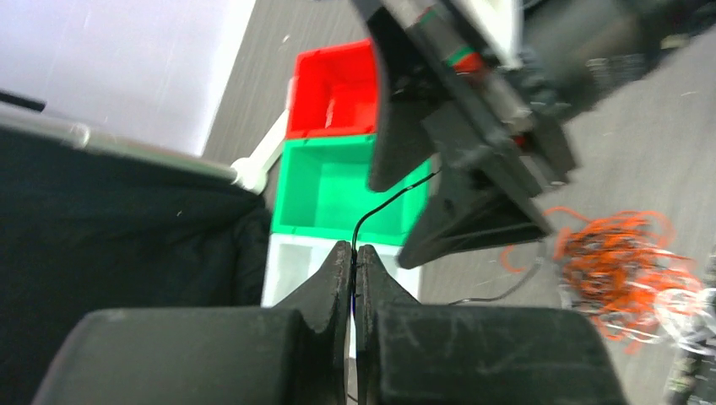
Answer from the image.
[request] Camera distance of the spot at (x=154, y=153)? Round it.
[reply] 41 centimetres
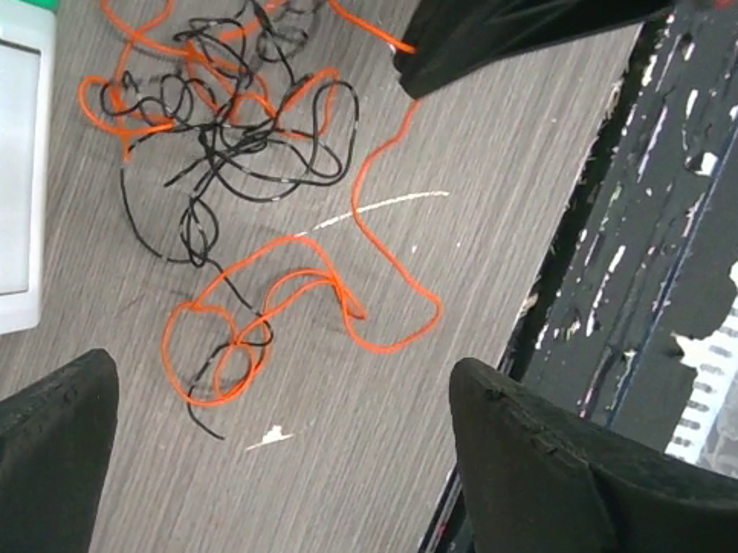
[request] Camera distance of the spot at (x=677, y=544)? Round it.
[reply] 6 centimetres
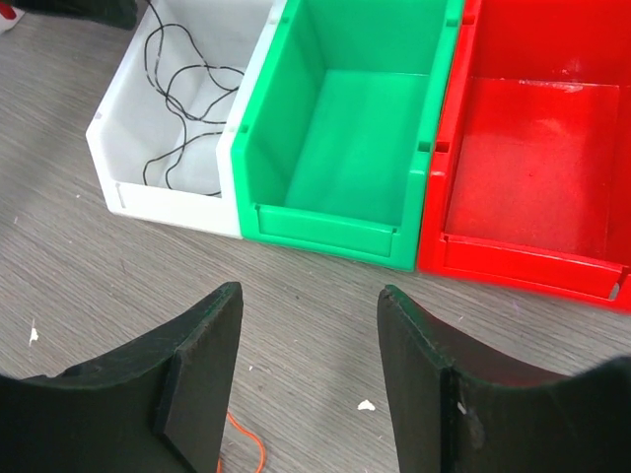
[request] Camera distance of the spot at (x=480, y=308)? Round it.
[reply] 27 centimetres
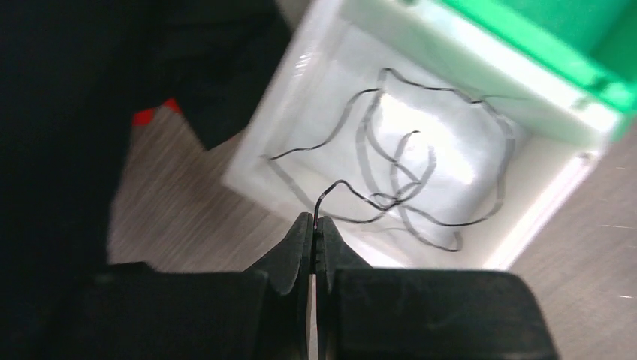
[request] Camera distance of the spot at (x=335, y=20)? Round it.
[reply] 15 centimetres
